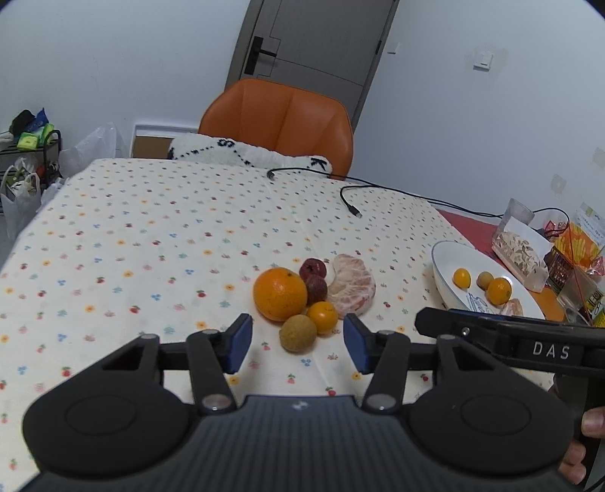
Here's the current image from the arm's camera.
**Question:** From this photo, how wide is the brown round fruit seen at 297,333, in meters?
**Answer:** 0.028m

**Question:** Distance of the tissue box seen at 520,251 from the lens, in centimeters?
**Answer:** 45.7cm

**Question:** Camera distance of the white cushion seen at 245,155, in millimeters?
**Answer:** 750mm

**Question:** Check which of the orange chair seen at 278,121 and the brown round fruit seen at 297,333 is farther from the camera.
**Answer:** The orange chair

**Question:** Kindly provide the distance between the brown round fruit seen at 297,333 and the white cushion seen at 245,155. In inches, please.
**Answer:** 26.3in

